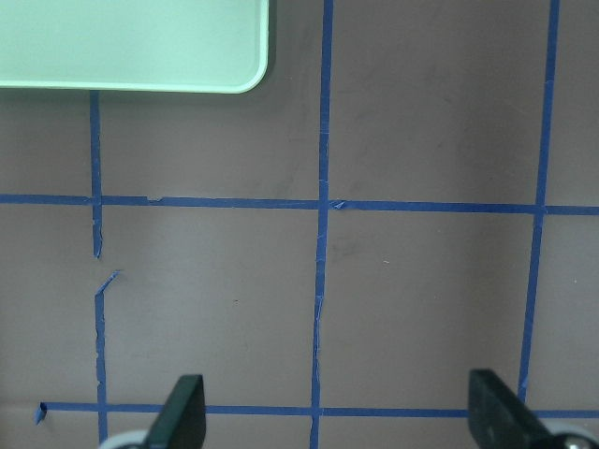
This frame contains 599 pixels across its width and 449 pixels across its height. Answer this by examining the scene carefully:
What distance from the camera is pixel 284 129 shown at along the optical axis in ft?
1.507

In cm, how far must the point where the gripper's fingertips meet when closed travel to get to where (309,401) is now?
36.6

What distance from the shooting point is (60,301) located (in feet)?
1.570

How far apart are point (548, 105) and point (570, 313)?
233 mm

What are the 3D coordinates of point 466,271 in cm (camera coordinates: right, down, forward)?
(18.4, 5.1, 48.1)

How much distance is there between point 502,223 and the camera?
18.71 inches

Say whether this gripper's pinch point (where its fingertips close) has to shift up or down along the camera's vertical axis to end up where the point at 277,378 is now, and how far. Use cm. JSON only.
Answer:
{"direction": "down", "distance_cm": 11.5}

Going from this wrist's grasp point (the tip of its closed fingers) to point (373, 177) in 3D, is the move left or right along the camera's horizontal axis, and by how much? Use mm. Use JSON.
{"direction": "right", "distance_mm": 66}

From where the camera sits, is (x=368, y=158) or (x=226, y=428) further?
(x=226, y=428)

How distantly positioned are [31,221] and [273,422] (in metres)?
0.349

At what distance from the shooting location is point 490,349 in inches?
19.41

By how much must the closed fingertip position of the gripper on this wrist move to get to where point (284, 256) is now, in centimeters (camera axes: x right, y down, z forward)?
(-3.0, -2.4, 31.6)

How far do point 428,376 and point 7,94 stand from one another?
54.9cm

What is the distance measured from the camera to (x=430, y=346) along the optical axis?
0.492m

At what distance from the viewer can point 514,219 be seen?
475 mm

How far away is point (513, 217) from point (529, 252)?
4.4cm

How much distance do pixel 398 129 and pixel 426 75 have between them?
6.2 centimetres

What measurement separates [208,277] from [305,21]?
0.947ft

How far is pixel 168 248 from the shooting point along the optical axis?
0.473m

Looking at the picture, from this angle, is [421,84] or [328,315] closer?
[421,84]

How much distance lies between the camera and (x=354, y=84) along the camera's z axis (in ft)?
1.491

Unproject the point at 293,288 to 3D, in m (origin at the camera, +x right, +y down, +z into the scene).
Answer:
(-0.008, 0.069, 0.481)

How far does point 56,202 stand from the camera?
465 millimetres

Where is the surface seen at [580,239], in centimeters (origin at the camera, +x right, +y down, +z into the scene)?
(31.0, 1.5, 47.9)
